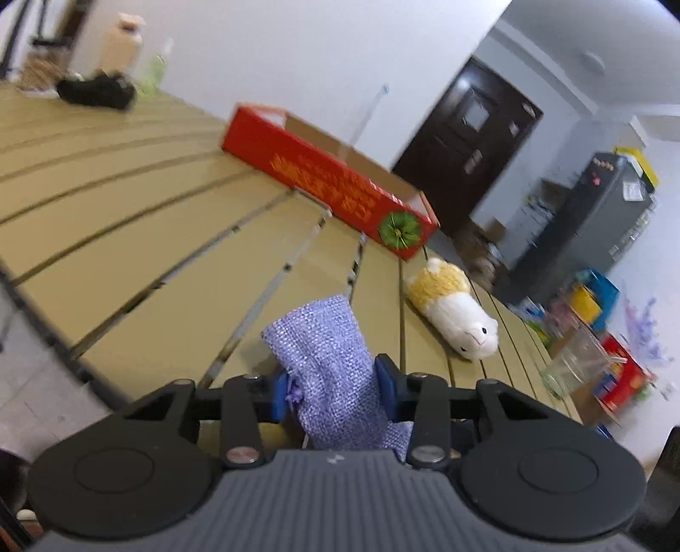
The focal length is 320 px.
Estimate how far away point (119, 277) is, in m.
0.156
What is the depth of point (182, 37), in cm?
134.7
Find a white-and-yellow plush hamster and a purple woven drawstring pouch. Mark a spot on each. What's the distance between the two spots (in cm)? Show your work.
White-and-yellow plush hamster: pixel (440, 290), depth ≈ 30.7 cm
Purple woven drawstring pouch: pixel (317, 342), depth ≈ 14.6 cm
Difference in the image plane ≈ 11.6 cm
Depth difference = 30.7 − 14.6 = 16.1 cm
Distance = √(difference in the image plane² + depth difference²) = √(11.6² + 16.1²) = 19.8 cm
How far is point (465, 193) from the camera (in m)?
3.539
